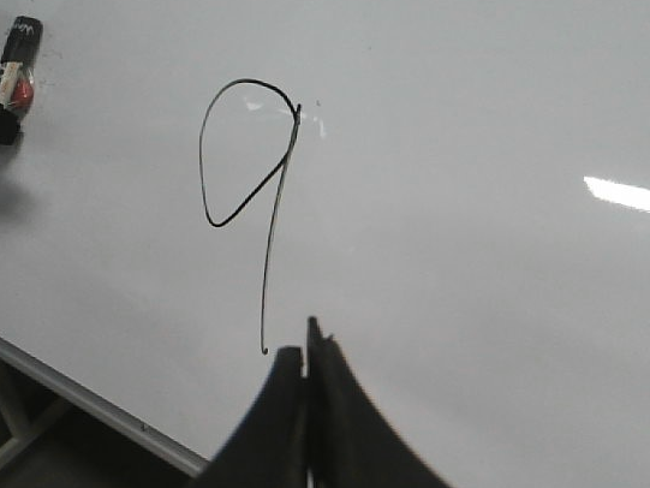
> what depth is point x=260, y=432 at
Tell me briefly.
I'd say 8.2 centimeters.
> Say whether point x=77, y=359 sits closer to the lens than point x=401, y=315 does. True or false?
False.
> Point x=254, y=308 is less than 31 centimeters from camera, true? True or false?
False.
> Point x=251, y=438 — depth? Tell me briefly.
It's 8.0 centimeters away.
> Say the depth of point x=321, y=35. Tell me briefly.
41.2 centimeters, roughly.
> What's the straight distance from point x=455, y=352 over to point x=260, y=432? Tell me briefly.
Around 31.3 centimeters.
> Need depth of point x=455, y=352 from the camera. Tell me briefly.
About 37.8 centimeters.
